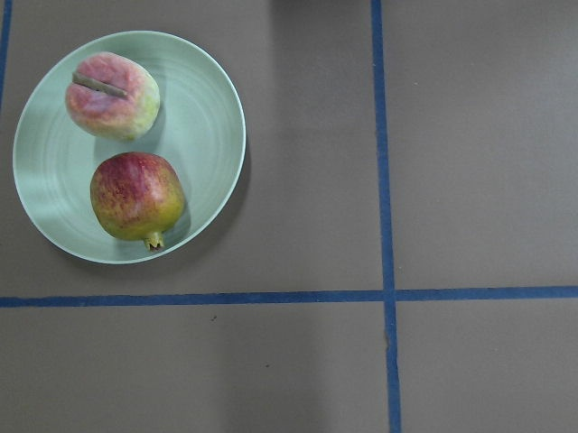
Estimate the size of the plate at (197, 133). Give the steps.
True size ≈ 22.6 cm
Edges: (42, 233), (215, 61)
Size in the image = √((215 − 42)² + (233 − 61)²) = 244 px
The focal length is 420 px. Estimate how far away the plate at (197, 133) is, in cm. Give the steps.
Distance = focal length × true size ÷ size in the image = 420 × 22.6 ÷ 244 = 38.9 cm
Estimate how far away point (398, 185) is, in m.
0.386
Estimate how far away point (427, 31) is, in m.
0.405
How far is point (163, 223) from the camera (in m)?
0.352
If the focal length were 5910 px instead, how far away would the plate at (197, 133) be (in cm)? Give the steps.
Distance = focal length × true size ÷ size in the image = 5910 × 22.6 ÷ 244 = 547.4 cm
